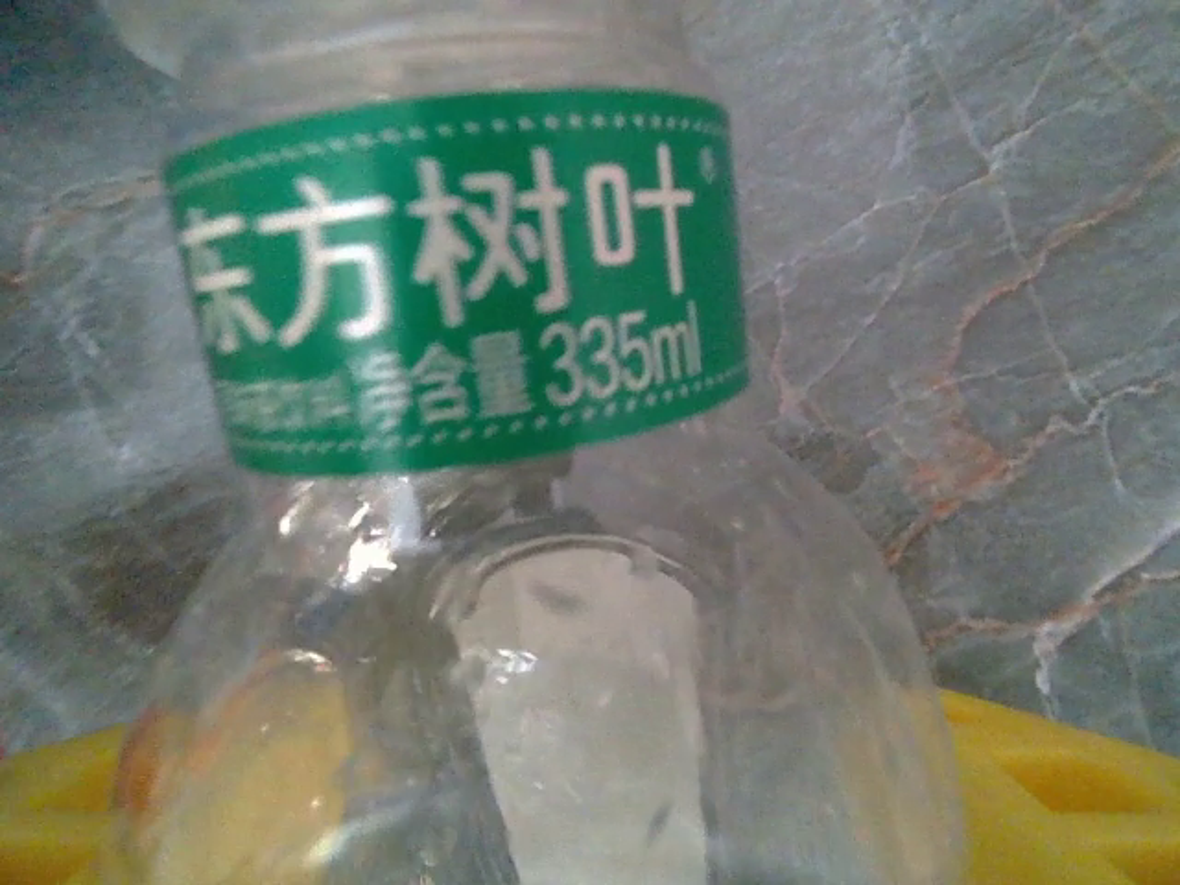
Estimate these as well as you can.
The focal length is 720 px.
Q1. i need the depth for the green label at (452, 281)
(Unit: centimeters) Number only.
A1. 5.8

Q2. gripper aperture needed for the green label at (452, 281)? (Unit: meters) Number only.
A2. 0.029

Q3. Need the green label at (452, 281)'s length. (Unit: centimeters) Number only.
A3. 5.3

